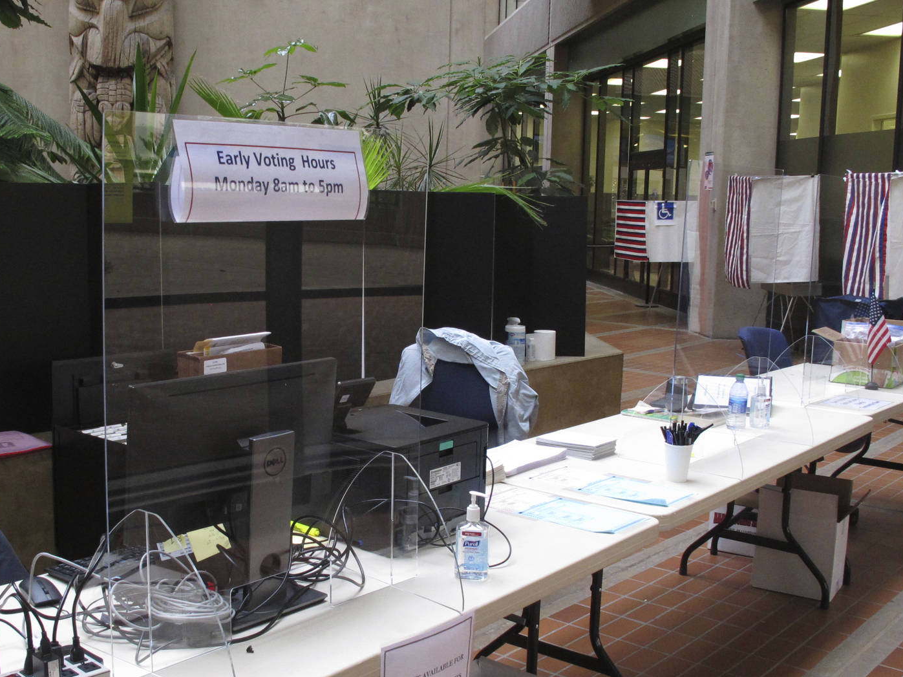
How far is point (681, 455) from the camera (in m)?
3.127
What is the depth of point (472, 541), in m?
2.271
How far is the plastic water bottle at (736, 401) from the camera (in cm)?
381.2
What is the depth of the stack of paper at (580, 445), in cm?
343.9
